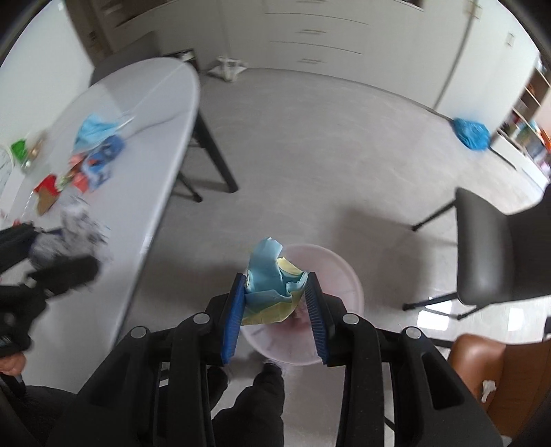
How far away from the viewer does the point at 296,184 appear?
3.629 feet

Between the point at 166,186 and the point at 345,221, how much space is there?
0.907 metres

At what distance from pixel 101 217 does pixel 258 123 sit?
128.2 centimetres

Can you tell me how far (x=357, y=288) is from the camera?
38.6 centimetres

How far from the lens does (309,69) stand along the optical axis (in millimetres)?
1497

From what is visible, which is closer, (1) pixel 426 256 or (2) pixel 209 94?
(1) pixel 426 256

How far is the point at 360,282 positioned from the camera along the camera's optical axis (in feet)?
2.934

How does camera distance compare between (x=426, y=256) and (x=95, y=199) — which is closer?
(x=95, y=199)

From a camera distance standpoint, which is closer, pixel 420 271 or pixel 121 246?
pixel 121 246

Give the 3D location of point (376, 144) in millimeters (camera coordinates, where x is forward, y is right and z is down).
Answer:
(1199, 665, -541)

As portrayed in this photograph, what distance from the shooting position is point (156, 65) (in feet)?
1.466

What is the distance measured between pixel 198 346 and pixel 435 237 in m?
1.283

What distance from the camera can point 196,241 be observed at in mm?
1009

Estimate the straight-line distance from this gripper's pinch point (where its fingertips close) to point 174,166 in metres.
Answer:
0.225

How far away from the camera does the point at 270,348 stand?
395mm

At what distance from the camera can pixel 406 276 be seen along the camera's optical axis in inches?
34.76

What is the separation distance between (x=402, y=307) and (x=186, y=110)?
1099mm

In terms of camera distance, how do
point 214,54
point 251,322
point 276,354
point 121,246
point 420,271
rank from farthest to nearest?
point 214,54
point 420,271
point 276,354
point 121,246
point 251,322

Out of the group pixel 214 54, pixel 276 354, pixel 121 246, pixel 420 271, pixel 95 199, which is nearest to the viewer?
pixel 121 246

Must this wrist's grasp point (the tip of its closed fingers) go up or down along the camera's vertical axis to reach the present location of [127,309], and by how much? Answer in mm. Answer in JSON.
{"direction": "down", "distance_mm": 62}

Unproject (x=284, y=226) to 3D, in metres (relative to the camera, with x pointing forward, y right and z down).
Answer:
(1.017, 0.046, -0.003)

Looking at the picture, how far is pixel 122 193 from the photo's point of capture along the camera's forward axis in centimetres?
25.1

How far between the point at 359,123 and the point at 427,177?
0.597 m

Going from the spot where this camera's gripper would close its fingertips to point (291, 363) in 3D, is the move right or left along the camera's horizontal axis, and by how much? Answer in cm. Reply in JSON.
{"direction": "right", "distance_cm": 3.1}

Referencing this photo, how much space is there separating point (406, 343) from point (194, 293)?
0.991 m

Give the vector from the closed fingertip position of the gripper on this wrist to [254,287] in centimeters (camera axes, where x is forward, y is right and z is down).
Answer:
(-2.5, -1.2, -0.6)

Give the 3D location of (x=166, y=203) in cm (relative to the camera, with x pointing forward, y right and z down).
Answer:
(24.5, -13.9, -3.1)
